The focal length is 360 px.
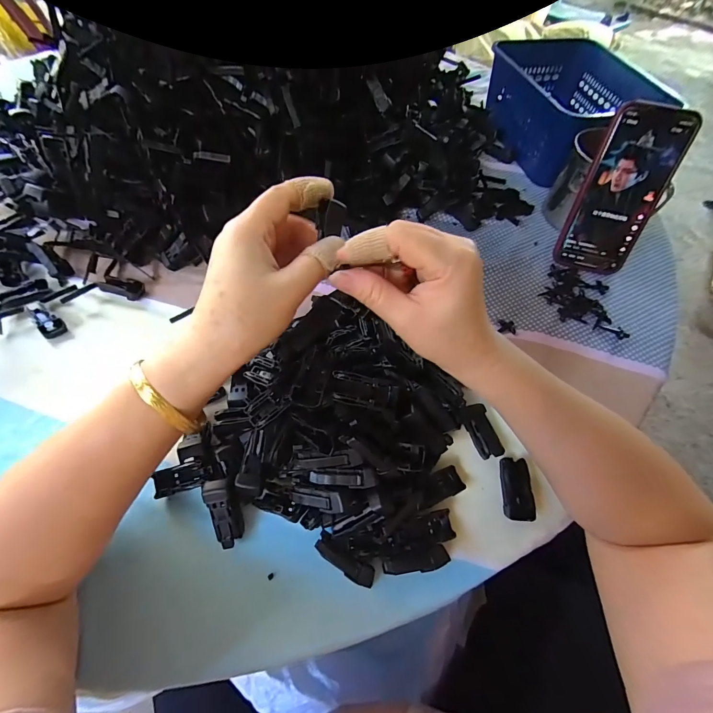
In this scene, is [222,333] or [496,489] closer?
[222,333]

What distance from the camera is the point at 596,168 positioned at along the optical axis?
0.384 metres

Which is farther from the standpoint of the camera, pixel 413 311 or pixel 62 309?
pixel 62 309

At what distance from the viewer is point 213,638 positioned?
0.237m

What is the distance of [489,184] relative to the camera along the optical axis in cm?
48.9

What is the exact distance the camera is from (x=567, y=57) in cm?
58.6

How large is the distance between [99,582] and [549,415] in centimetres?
32.6

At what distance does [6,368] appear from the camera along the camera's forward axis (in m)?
0.335

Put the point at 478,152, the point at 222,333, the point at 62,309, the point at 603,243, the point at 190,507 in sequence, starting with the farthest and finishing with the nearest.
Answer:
1. the point at 478,152
2. the point at 603,243
3. the point at 62,309
4. the point at 190,507
5. the point at 222,333

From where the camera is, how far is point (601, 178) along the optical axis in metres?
0.386

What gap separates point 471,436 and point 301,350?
16.6 cm

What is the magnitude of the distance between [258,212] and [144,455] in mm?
156

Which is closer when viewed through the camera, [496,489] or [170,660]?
[170,660]

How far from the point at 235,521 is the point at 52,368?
0.783 ft

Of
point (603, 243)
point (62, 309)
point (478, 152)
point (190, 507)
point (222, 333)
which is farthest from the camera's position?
point (478, 152)

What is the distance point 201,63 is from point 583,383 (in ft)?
1.630

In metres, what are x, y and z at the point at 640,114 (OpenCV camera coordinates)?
(0.277, -0.236, 0.353)

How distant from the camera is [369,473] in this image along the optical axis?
0.238m

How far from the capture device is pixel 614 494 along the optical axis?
0.811ft

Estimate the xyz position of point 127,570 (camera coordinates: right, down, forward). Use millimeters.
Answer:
(-159, 149, 252)

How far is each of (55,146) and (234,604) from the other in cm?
45.4

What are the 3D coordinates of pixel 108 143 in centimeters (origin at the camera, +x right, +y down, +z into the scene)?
(-27.0, -23.1, 39.2)

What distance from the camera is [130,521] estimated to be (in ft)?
0.878
